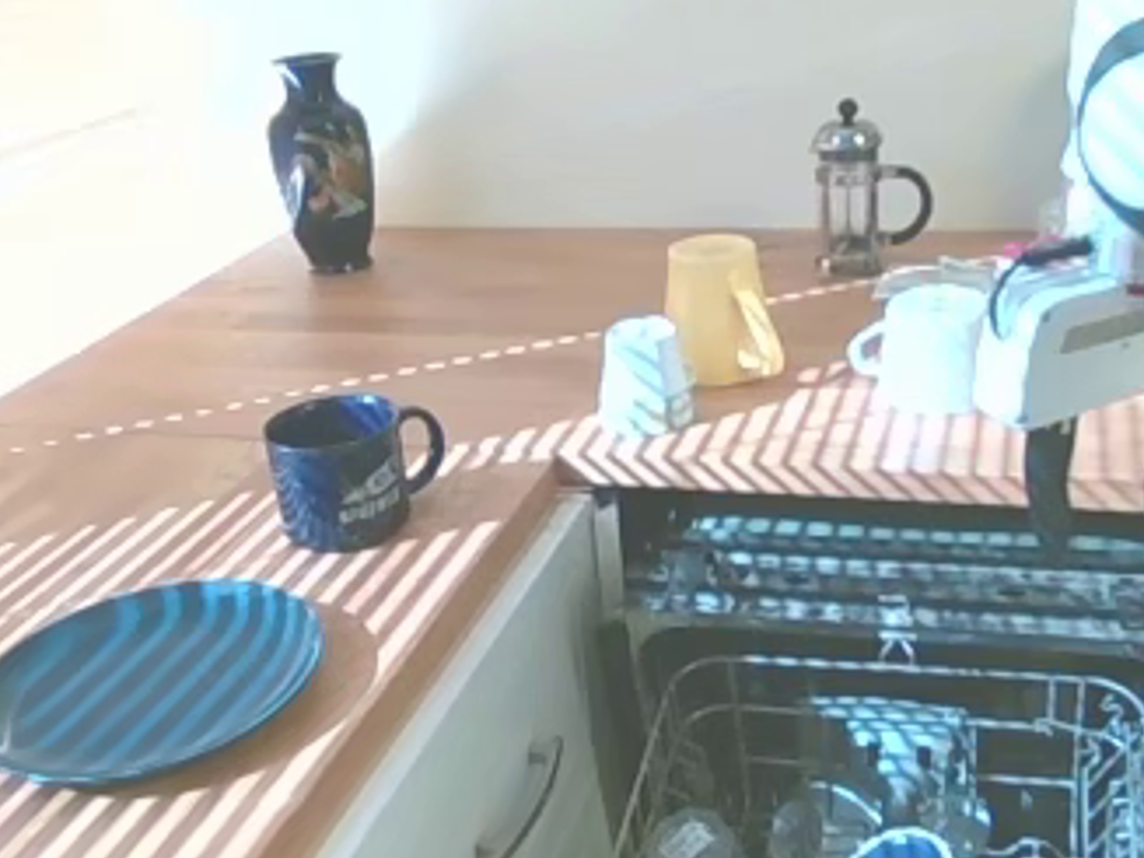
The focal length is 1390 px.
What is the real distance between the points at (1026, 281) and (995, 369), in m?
0.049
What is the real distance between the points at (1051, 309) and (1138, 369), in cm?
8.4
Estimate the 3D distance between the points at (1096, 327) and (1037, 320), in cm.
4.8
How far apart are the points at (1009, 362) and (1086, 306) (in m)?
0.052
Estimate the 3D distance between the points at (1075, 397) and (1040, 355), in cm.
4.1
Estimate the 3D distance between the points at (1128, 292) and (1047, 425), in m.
0.083
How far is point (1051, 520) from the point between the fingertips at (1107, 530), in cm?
5.6
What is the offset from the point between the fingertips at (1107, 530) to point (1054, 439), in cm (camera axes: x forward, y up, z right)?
-6.6, 5.6, -5.1
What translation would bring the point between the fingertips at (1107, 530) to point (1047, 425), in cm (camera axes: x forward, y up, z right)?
-7.0, 6.4, -5.6
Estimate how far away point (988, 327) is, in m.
0.746
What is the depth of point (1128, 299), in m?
0.749
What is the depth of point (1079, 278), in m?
0.740
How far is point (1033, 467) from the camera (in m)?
0.798
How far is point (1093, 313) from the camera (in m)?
0.744
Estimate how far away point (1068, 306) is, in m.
0.732
